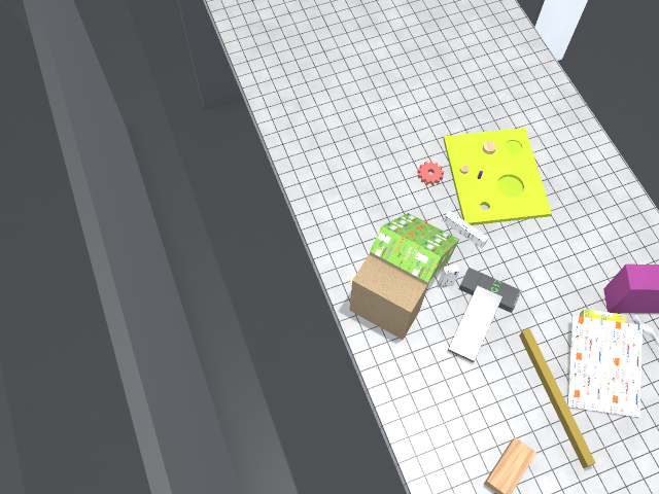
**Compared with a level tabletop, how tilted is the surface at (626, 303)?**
Approximately 90 deg.

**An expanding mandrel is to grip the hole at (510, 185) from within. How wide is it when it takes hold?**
Approximately 47 mm.

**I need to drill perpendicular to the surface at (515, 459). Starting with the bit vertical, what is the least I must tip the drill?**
Approximately 0 deg.

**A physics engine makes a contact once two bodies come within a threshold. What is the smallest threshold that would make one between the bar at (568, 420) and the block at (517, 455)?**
Approximately 63 mm.

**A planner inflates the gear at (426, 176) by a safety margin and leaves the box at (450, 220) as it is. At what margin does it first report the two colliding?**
Approximately 68 mm.

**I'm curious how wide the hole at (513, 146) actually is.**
Approximately 31 mm.

